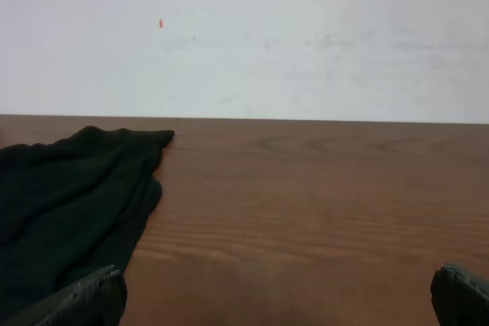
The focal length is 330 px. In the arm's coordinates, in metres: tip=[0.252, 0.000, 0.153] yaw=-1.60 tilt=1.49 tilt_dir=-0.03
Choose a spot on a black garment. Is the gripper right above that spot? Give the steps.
Black garment: at (59, 198)
Spot straight below the gripper: below the picture
Offset right in the picture: about -0.236 m
Offset up in the picture: about 0.220 m
Picture right, in the arm's axes = (cos(yaw), sin(yaw)) = (cos(-1.60), sin(-1.60)) = (-0.029, -1.000)
Picture up, in the arm's axes = (-sin(yaw), cos(yaw)) = (1.000, -0.029)
Move = offset right * picture right + offset up * picture up = -0.236 * (-0.029, -1.000) + 0.220 * (1.000, -0.029) = (0.227, 0.230) m
Target = tip + move = (0.252, 0.000) + (0.227, 0.230) = (0.479, 0.230) m
Distance to move = sqrt(0.227^2 + 0.230^2) = 0.323 m
Lined up (within 0.02 m)? 0.323 >= 0.02, so no
